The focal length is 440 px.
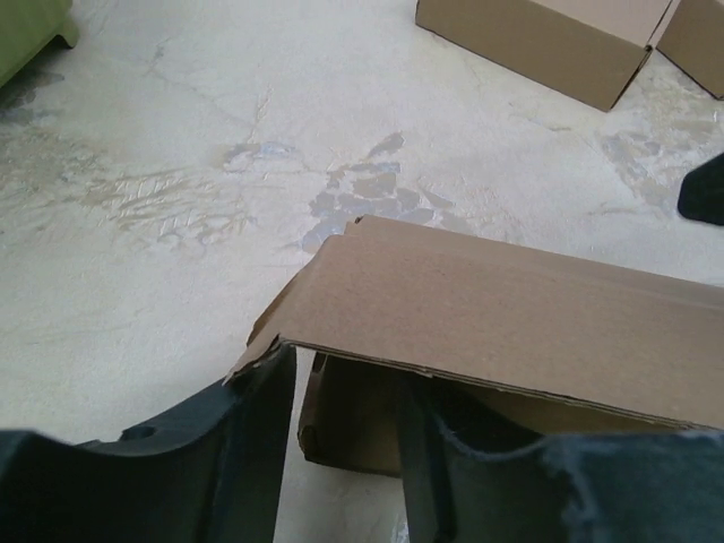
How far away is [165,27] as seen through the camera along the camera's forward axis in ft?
1.125

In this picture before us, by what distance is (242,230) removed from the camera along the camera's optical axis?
24.7 cm

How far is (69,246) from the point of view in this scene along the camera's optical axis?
231 mm

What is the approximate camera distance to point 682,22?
37.4cm

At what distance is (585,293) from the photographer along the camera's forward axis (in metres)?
0.120

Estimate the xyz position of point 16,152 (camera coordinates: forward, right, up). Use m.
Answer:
(0.261, -0.212, 0.074)

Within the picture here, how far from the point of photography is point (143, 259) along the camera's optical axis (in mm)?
231

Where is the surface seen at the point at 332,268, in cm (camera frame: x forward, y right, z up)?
(11.7, -1.0, 0.2)

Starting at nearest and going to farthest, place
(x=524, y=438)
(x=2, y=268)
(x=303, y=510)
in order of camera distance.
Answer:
(x=524, y=438) → (x=303, y=510) → (x=2, y=268)

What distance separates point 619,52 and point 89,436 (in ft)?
1.292

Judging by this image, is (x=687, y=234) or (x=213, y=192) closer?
(x=213, y=192)

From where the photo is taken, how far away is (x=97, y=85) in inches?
11.79

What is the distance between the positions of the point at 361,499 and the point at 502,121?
26.9 centimetres

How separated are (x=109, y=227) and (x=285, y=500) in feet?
0.562

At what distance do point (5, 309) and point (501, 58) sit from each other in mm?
373

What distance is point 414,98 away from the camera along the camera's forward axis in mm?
326

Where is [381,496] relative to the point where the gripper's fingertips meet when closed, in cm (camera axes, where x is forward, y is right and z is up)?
(3.5, 1.3, -6.8)

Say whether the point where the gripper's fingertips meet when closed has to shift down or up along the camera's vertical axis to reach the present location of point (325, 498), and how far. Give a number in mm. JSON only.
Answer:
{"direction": "down", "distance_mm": 67}

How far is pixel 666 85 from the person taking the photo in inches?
14.57

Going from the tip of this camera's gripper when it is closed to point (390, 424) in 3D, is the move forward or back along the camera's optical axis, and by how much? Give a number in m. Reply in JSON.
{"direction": "forward", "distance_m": 0.045}

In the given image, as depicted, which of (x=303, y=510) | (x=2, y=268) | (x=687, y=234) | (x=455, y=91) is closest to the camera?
(x=303, y=510)

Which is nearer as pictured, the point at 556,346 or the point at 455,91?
the point at 556,346

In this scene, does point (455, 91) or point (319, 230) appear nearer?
point (319, 230)

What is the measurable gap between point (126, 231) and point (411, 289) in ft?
0.637

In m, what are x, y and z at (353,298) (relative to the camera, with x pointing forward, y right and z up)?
(0.108, -0.004, -0.006)

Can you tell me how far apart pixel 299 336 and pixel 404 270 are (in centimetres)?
3.6

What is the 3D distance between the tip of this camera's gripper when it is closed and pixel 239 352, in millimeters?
83
